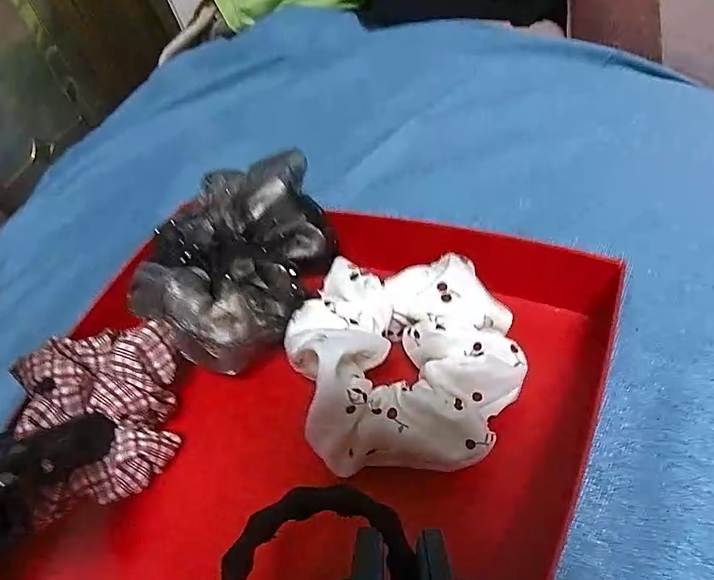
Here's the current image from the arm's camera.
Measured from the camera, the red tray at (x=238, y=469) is 17.9 cm away.
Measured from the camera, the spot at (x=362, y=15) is 53.0 cm away.
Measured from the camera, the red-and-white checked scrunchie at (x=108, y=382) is 18.7 cm away.
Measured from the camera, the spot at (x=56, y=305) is 31.5 cm away.
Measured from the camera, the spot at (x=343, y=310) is 17.7 cm away.
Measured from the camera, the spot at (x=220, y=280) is 20.9 cm away.
